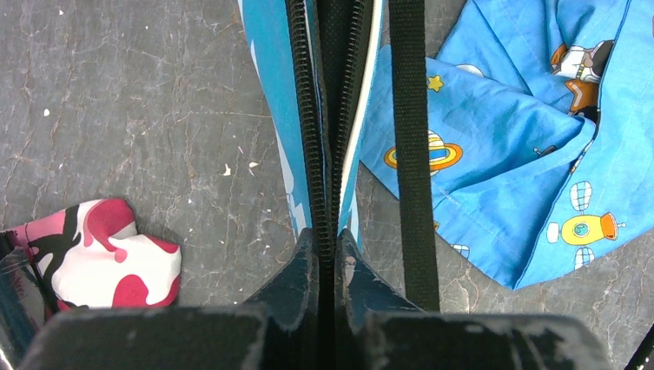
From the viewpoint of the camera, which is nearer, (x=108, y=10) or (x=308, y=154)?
(x=308, y=154)

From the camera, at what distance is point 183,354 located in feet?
0.103

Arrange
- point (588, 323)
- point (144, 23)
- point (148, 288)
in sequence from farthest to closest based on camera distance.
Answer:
1. point (144, 23)
2. point (148, 288)
3. point (588, 323)

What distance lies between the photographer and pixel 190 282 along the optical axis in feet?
1.136

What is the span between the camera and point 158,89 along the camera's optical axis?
0.349m

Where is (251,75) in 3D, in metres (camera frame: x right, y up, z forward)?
(-0.065, 0.095, 0.329)

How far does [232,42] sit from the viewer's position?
332 mm

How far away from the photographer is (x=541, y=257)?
268 mm

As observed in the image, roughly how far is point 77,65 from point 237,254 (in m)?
0.243

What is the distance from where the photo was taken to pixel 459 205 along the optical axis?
0.946 ft

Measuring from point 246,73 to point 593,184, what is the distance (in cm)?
28.3

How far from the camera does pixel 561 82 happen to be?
0.868 feet

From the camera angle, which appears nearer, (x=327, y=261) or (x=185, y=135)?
(x=327, y=261)

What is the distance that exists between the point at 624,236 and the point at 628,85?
10.4 centimetres

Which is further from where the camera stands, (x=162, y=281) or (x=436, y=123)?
(x=162, y=281)

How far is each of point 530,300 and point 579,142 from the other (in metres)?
0.125

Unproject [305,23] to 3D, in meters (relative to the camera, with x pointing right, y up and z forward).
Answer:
(-0.007, 0.052, 0.122)

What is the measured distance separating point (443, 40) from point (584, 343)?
0.300m

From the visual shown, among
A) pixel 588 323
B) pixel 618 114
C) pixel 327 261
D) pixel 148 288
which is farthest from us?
pixel 148 288

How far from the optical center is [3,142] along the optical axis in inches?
15.27

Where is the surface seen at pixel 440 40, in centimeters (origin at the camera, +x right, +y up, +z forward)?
(9.0, 11.4, 29.4)

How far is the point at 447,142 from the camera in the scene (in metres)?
0.284

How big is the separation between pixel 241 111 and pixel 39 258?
0.755 ft
